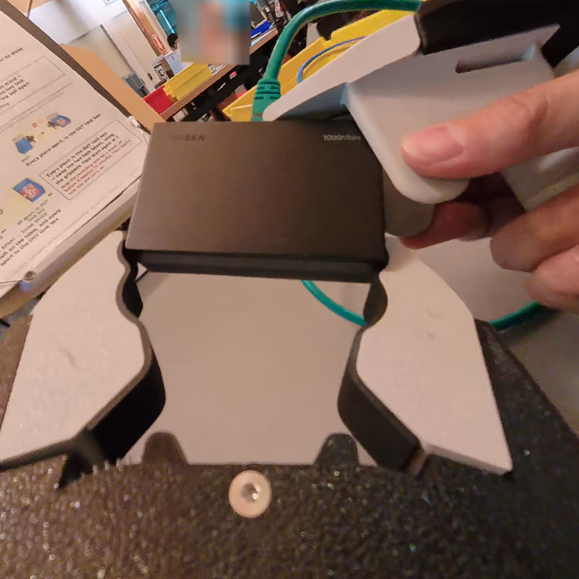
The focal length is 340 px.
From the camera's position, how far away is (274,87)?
0.438 ft

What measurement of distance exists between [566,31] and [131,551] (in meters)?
0.164

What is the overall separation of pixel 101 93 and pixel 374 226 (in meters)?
0.486

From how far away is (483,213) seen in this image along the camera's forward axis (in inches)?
6.02

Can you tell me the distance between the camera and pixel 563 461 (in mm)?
65

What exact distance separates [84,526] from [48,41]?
0.586m

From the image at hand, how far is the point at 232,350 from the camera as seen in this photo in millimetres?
276

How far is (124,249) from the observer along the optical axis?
0.108 metres

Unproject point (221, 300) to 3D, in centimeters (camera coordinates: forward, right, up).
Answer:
(33.3, -7.0, -0.9)

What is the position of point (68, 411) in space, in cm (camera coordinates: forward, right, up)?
(6.2, -4.2, -2.3)

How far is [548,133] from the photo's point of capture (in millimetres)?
97

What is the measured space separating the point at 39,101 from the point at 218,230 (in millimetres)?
455

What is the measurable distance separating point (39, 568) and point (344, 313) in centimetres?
20.8

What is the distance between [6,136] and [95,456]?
471mm

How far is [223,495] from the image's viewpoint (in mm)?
51

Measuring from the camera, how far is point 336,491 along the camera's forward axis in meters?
0.053

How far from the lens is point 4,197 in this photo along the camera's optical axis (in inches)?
13.56

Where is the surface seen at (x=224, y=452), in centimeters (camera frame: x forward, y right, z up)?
(21.7, -4.2, -9.9)
